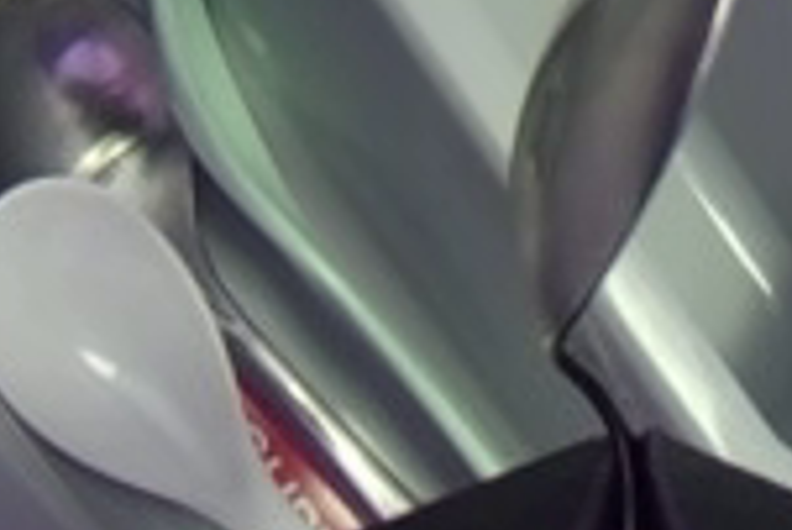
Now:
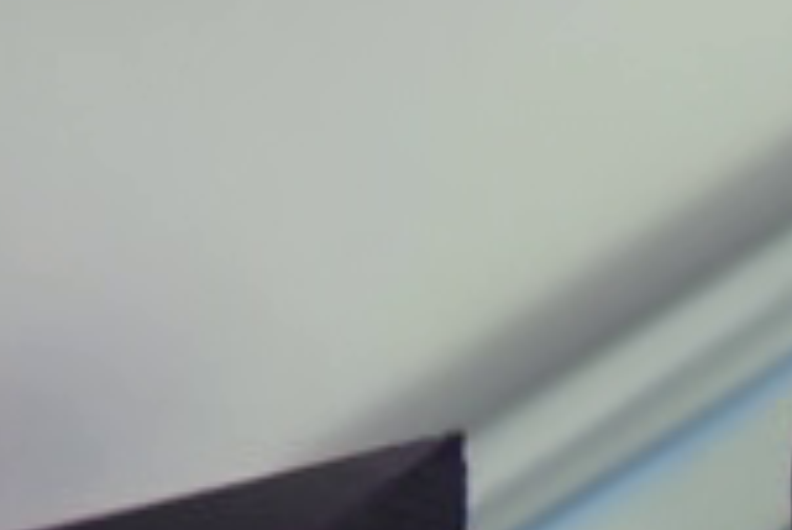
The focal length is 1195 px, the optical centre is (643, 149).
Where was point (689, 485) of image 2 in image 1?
out of view
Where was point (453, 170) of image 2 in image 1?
out of view
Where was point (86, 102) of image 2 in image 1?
out of view
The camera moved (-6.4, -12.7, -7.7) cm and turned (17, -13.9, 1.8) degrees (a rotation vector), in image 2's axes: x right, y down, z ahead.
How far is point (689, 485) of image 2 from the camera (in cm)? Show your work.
Match in image 1: out of view, so can't triangulate
Estimated depth ≈ 26.8 cm
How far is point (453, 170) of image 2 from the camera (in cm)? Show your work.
Match in image 1: out of view, so can't triangulate
Estimated depth ≈ 28.6 cm
